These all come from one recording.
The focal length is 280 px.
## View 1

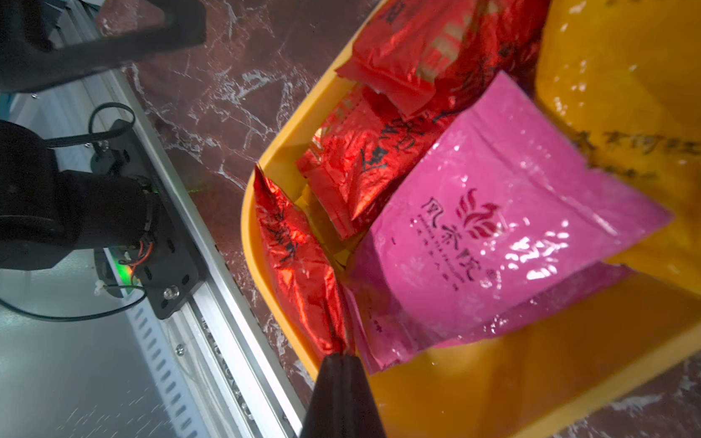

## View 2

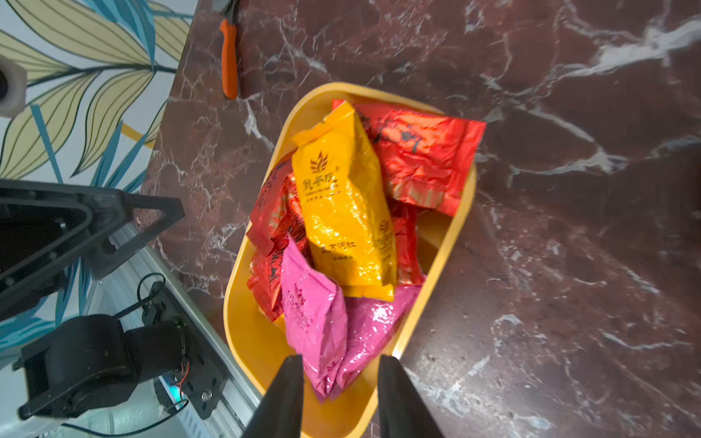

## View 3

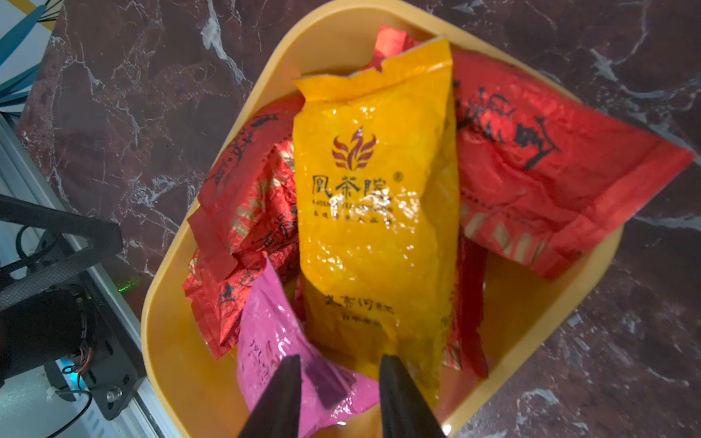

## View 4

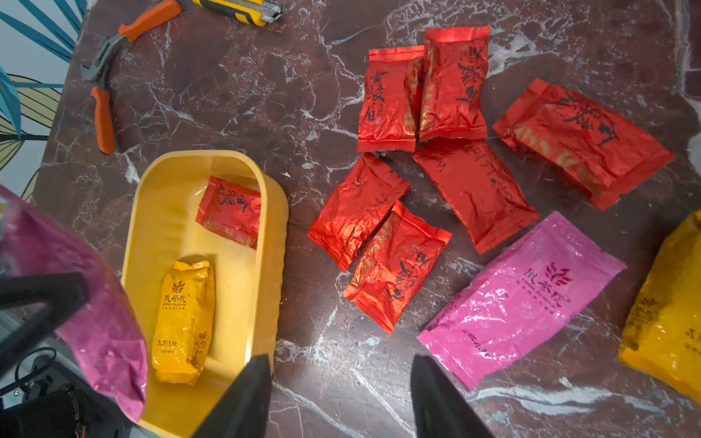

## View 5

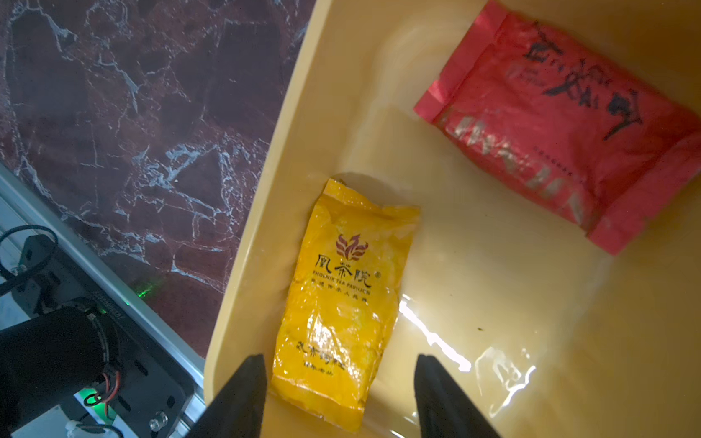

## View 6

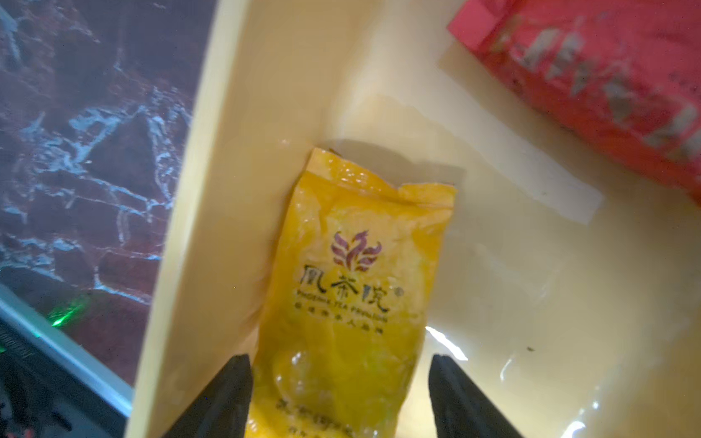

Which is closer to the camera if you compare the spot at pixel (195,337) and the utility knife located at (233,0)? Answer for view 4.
The spot at pixel (195,337) is nearer the lens.

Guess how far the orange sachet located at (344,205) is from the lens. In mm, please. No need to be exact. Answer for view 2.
Its depth is about 170 millimeters.

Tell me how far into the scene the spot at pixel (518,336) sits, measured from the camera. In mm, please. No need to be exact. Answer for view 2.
Depth: 211 millimeters.

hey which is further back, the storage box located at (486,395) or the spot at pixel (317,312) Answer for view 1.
That's the storage box located at (486,395).

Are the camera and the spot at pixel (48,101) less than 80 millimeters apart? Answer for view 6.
no

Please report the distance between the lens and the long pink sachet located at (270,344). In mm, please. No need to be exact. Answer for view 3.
I'd say 116 millimeters.

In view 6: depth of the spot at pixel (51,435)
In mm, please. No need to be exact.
Estimated at 166 millimeters.

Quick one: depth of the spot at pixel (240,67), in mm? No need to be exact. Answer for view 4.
Maybe 347 millimeters.

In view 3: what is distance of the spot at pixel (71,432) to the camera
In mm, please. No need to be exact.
Close to 306 millimeters.

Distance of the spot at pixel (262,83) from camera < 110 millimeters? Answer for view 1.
no

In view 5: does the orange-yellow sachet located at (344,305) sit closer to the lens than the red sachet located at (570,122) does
no

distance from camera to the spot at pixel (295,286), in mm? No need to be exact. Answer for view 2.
The depth is 197 millimeters.

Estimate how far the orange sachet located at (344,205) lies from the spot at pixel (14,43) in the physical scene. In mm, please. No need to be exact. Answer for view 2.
It's about 528 millimeters.

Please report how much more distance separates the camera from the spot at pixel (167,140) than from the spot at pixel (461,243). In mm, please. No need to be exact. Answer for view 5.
The gap is 45 millimeters.

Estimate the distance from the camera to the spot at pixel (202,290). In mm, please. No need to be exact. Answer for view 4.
Depth: 302 millimeters.

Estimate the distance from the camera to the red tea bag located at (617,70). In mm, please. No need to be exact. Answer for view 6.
I'd estimate 71 millimeters.

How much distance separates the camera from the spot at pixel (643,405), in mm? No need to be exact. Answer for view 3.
153 millimeters.

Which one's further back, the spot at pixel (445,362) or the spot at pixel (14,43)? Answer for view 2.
the spot at pixel (14,43)

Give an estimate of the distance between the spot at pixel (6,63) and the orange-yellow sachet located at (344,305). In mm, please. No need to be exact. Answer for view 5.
360 millimeters or so.

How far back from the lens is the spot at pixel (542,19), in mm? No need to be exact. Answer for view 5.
125 millimeters or so.

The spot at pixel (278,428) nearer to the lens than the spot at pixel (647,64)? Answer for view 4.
no

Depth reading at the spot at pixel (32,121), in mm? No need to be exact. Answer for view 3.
It's 328 millimeters away.

